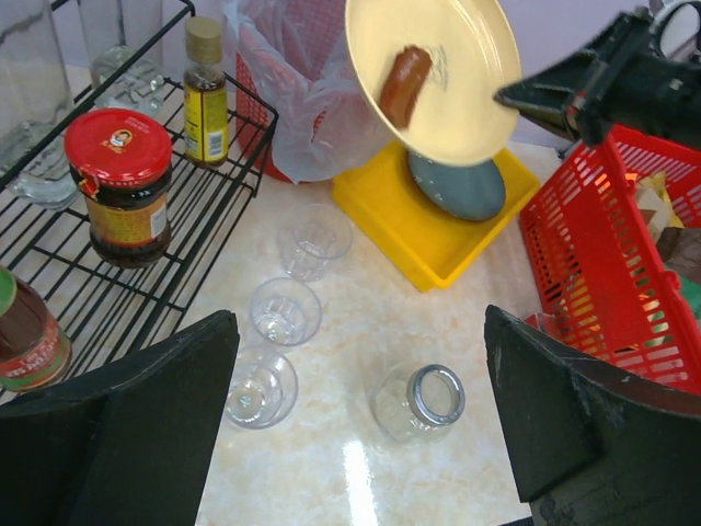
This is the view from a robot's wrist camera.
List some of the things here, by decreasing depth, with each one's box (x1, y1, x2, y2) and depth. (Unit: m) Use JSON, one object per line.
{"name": "yellow tray", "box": [333, 142, 539, 293], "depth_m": 0.725}
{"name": "clear plastic cup", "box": [277, 204, 353, 282], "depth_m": 0.652}
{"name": "red plastic basket", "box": [520, 127, 701, 395], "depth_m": 0.640}
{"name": "clear plastic cup", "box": [250, 277, 322, 347], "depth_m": 0.576}
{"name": "clear plastic cup", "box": [225, 345, 298, 430], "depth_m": 0.520}
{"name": "black wire rack", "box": [0, 0, 277, 378], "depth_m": 0.487}
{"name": "glass jar", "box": [370, 364, 466, 444], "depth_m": 0.478}
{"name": "small glass oil bottle", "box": [184, 16, 228, 168], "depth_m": 0.385}
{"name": "glass jar", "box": [78, 0, 166, 117], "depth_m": 0.371}
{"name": "brown sausage", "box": [379, 46, 433, 128], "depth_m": 0.359}
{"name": "glass jar", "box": [0, 0, 78, 210], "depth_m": 0.299}
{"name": "jar with red lid", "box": [65, 108, 172, 268], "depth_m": 0.284}
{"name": "brown sauce bottle", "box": [0, 266, 71, 392], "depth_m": 0.271}

